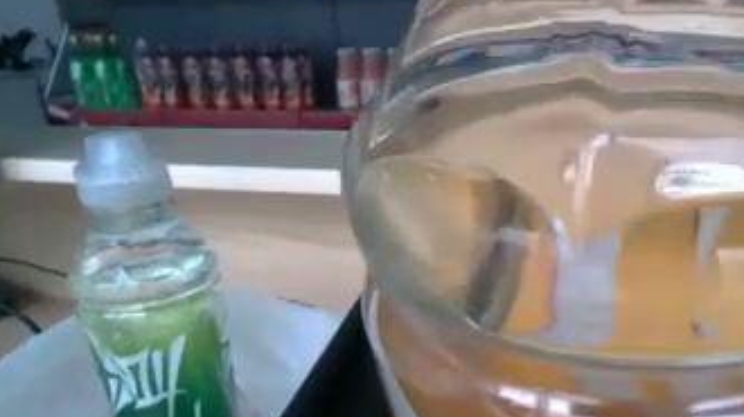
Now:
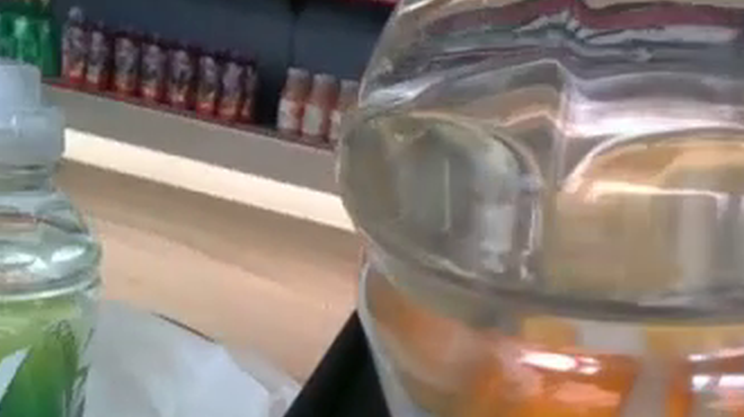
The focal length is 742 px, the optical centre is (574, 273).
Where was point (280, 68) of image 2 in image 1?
[330, 51]
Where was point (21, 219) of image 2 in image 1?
[158, 243]
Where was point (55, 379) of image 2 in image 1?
[208, 352]
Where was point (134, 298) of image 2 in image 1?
[253, 286]
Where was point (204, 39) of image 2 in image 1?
[256, 39]
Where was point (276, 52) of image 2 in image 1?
[322, 36]
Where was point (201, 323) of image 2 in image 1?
[310, 296]
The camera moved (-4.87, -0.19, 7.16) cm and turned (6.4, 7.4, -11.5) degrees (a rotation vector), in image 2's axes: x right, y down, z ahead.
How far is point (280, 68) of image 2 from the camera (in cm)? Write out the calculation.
Same point in image 1: (330, 51)
Lens distortion: small
Corrected for the turn = (330, 51) rotated by (-6.4, -7.4, 11.5) degrees = (272, 76)
Parallax in x = 272 - 280 = -8 px, too small to triangulate
Estimated depth ~ 202.7 cm
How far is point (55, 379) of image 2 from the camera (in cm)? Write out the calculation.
Same point in image 1: (208, 352)
Lens distortion: small
Corrected for the turn = (208, 352) rotated by (-6.4, -7.4, 11.5) degrees = (56, 354)
Parallax in y = 354 - 379 = -25 px
Pixels from centre = 354 - 273 = 81 px
Depth = (focal length * move down - pixels from centre * move ahead) / parallax = (742 * (-0.19) - 81 * 7.16) / (-25) = (-140.98 - 579.96) / (-25) = -720.94 / (-25) = 28.8 cm
